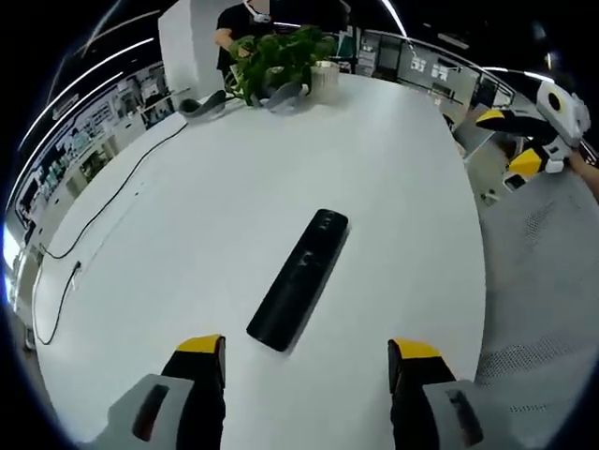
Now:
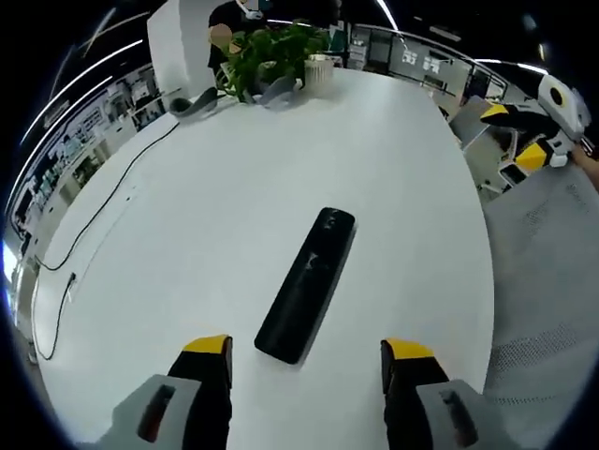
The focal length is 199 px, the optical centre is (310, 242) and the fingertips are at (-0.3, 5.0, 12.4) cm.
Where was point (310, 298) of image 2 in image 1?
[301, 292]
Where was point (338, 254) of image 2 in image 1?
[330, 252]
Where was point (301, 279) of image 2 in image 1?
[294, 276]
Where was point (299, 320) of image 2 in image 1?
[290, 311]
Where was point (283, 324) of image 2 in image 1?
[274, 316]
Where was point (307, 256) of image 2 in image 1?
[300, 254]
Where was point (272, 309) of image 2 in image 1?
[265, 301]
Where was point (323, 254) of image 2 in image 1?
[316, 252]
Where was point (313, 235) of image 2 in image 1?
[307, 235]
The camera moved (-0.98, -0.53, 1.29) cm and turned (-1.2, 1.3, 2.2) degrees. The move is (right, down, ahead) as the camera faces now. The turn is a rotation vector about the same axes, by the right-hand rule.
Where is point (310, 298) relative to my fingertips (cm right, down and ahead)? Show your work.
Match in image 1: (301, 292)
Lens distortion: small
Without the rotation = (301, 292) rotated by (1.2, -1.3, -2.2) degrees = (298, 288)
Disparity in x = 298 - 310 = -12 px
Pixels from centre = 298 - 310 = -12 px
Depth = (focal length * move right - pixels from centre * move ahead) / disparity = (199 * (-0.98) - (-12) * 1.29) / (-12) = (-195.02 - (-15.48)) / (-12) = -179.54 / (-12) = 15.0 cm
Right of the camera = (x - centre x) * depth / focal length = (310 - 310) * 15.0 / 199 = 0.0 cm
Down from the camera = (y - centre y) * depth / focal length = (298 - 242) * 15.0 / 199 = 4.2 cm
From the fingertips = (right, down, depth) - fingertips = (0.0, 4.2, 15.0) - (-0.3, 5.0, 12.4) = (0.3, -0.8, 2.6) cm
Is that point where the fingertips would close? no
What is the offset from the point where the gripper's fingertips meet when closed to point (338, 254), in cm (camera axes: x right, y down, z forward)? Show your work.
Match in image 1: (330, 252)
Lens distortion: small
Without the rotation = (330, 252) rotated by (1.2, -1.3, -2.2) degrees = (326, 247)
Disparity in x = 326 - 338 = -12 px
Pixels from centre = 326 - 310 = 16 px
Depth = (focal length * move right - pixels from centre * move ahead) / disparity = (199 * (-0.98) - 16 * 1.29) / (-12) = (-195.02 - 20.64) / (-12) = -215.66 / (-12) = 18.0 cm
Right of the camera = (x - centre x) * depth / focal length = (338 - 310) * 18.0 / 199 = 2.5 cm
Down from the camera = (y - centre y) * depth / focal length = (254 - 242) * 18.0 / 199 = 1.1 cm
From the fingertips = (right, down, depth) - fingertips = (2.5, 1.1, 18.0) - (-0.3, 5.0, 12.4) = (2.8, -3.9, 5.6) cm
Is that point where the fingertips would close? no
